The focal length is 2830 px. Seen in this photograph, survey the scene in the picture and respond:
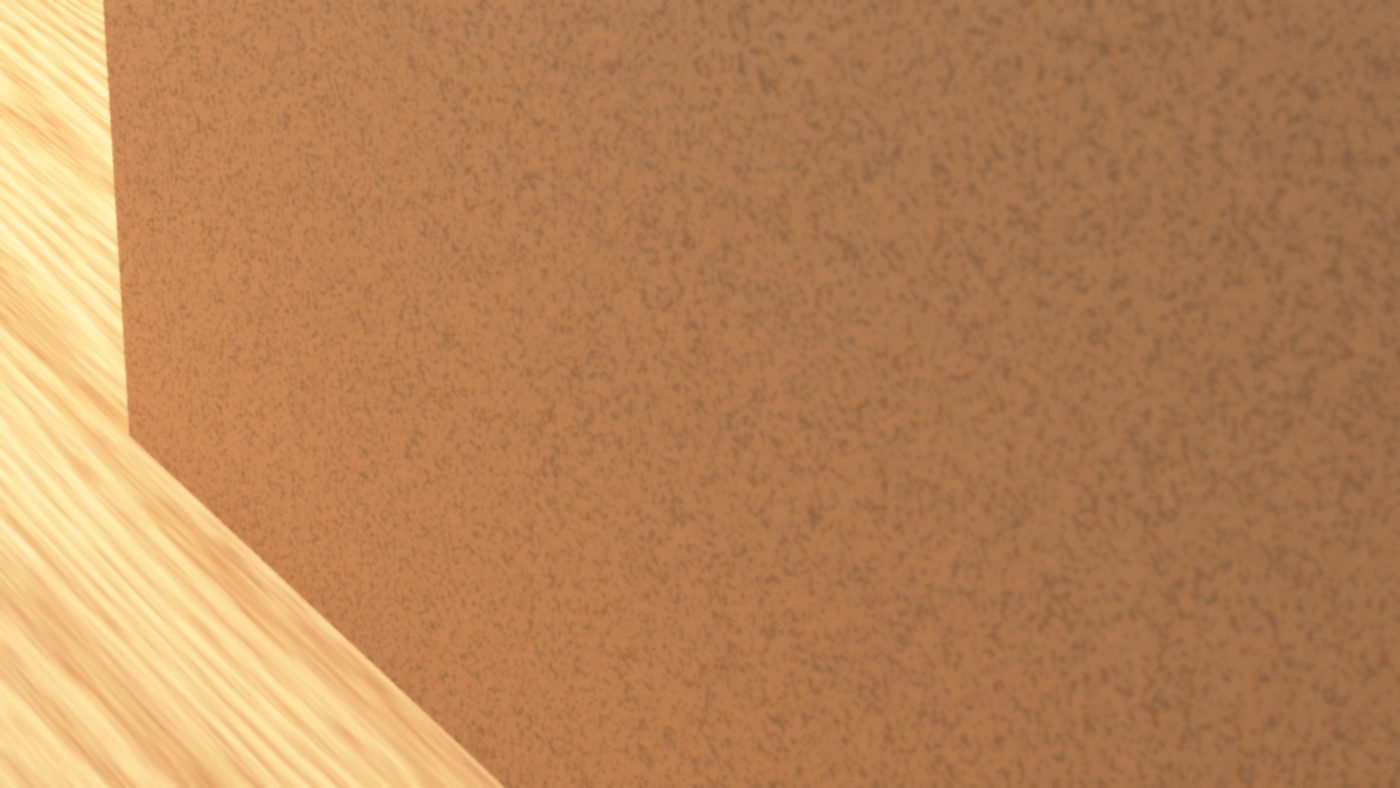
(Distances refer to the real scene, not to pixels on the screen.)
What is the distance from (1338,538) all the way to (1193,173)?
0.112ft

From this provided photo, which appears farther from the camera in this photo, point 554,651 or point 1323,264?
point 554,651

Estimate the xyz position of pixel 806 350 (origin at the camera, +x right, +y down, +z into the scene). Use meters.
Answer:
(0.011, -0.005, 0.303)

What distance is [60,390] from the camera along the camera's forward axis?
486mm

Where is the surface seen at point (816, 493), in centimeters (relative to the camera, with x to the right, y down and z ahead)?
(1.3, 1.1, 30.8)

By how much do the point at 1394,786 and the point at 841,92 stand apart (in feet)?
0.29

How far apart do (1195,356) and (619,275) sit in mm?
95

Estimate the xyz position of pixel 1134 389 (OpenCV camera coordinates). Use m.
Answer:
(0.040, 0.000, 0.261)

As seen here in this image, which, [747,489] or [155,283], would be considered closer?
[747,489]

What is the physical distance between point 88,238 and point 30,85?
3.20 inches

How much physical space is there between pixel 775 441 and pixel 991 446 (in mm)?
38

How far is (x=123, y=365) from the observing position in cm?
49.5

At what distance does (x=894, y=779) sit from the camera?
309mm

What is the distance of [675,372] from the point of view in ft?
1.07

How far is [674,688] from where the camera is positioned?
0.34 metres

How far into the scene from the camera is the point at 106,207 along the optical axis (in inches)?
21.80

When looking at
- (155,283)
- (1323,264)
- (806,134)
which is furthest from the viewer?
(155,283)

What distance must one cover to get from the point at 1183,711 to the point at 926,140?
0.198ft

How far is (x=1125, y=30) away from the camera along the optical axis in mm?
250

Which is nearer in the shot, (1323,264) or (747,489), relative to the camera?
(1323,264)

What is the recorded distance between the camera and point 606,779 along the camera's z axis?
36.4 centimetres

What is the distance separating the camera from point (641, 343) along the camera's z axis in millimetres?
331

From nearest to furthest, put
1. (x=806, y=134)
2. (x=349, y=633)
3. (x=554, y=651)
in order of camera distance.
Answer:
(x=806, y=134) → (x=554, y=651) → (x=349, y=633)
